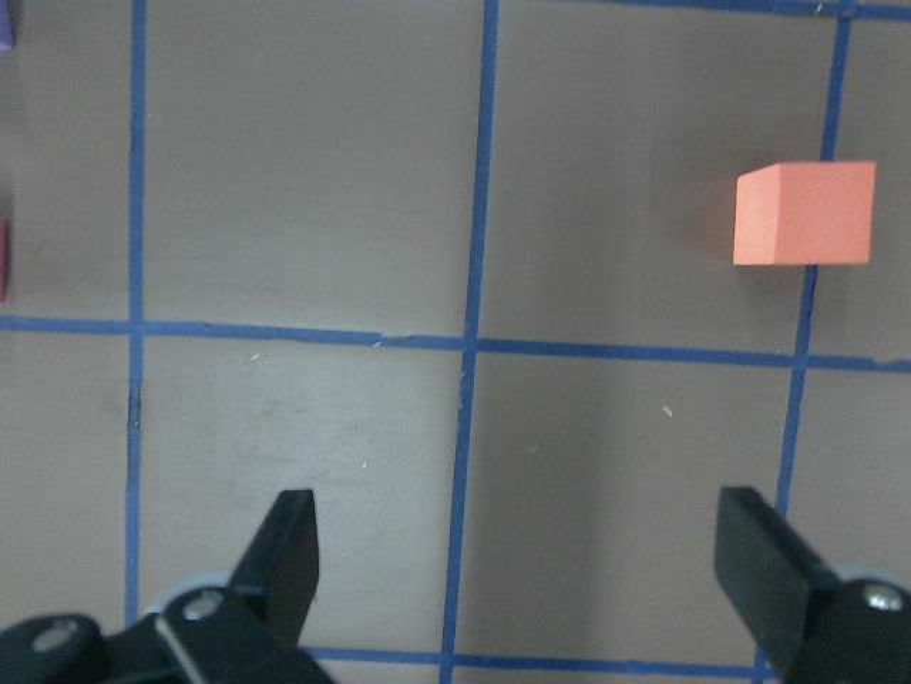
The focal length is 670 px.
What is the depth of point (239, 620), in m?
0.097
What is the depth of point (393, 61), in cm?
45.2
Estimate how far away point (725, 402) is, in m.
0.481
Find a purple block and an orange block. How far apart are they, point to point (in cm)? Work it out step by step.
Purple block: at (4, 46), depth ~ 44.6 cm
Orange block: at (804, 213), depth ~ 40.7 cm
Difference in the image plane ~ 53.3 cm
Depth difference = 44.6 - 40.7 = 3.9 cm
Distance = sqrt(difference in the image plane**2 + depth difference**2) = sqrt(53.3**2 + 3.9**2) = 53.4 cm
